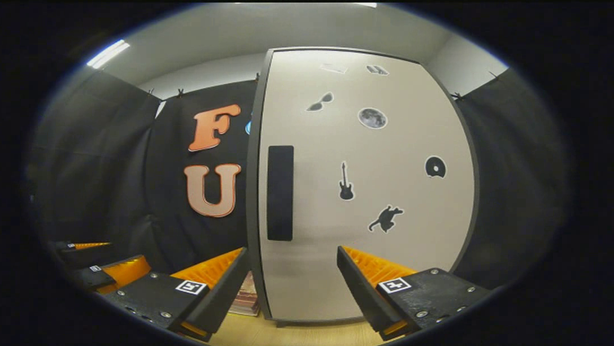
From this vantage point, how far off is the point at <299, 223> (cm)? 23.4 cm.
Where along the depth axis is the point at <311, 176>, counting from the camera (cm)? 24.5 cm.
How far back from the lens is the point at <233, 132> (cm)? 82.5 cm.
